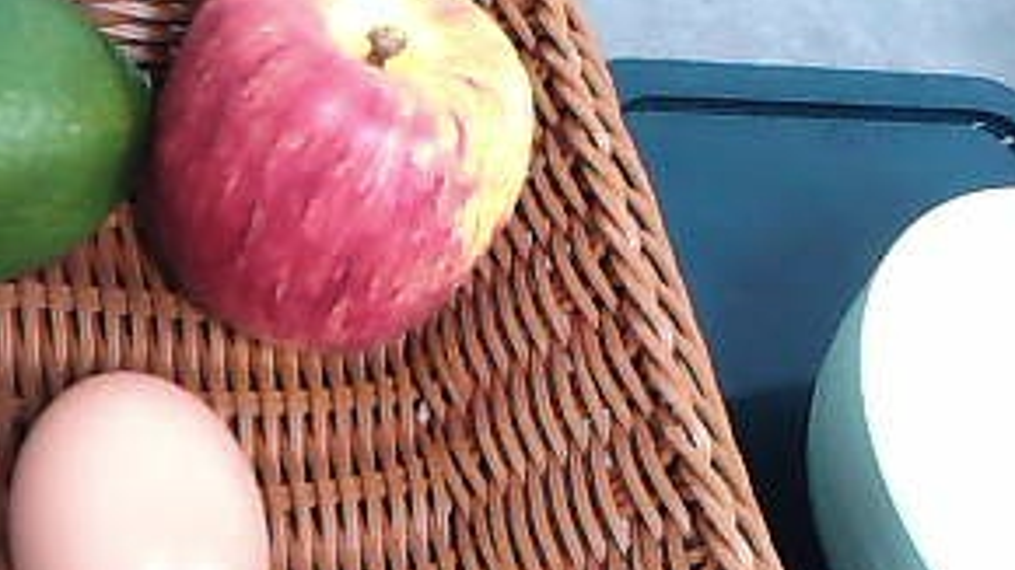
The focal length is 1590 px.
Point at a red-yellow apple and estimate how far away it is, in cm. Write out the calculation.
Pixel: (344, 120)
Endpoints: (173, 72), (495, 233)
Size in pixels = √((495 − 173)² + (233 − 72)²) = 360 px
Physical size ≈ 6.7 cm
Distance = focal length × physical size / size in pixels = 1590 × 6.7 / 360 = 29.6 cm
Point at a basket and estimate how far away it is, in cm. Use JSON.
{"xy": [516, 515], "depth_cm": 31.6}
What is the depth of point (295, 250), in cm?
28.7
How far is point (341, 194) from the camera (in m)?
0.279
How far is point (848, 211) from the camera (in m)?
0.429
